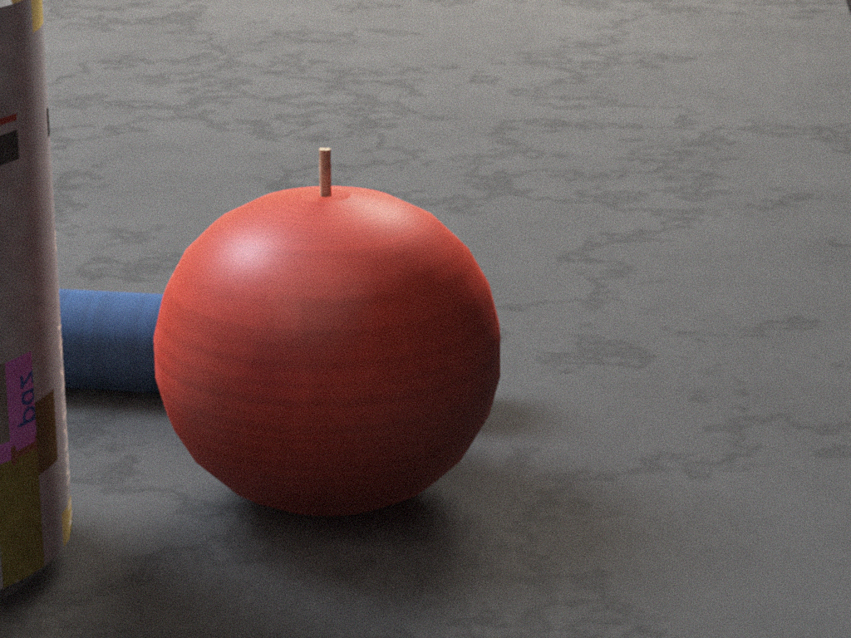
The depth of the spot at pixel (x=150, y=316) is 0.54m.
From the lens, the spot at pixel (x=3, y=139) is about 0.41m away.
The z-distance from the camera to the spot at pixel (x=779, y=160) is 0.78m.
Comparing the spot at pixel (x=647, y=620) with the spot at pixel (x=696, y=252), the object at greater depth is the spot at pixel (x=696, y=252).
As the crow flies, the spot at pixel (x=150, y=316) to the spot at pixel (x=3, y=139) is 0.13m.
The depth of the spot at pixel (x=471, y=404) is 0.46m.
